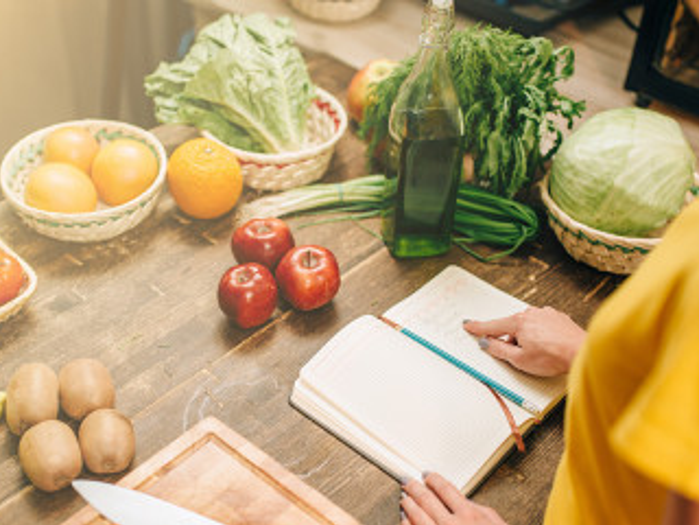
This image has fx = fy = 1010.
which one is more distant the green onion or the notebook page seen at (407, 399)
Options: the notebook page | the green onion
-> the green onion
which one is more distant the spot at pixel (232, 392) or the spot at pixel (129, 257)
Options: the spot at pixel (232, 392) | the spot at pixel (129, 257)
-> the spot at pixel (129, 257)
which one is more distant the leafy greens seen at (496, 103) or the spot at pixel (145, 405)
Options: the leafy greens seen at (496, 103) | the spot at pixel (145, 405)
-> the leafy greens seen at (496, 103)
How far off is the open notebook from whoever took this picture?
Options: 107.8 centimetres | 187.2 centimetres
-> 107.8 centimetres
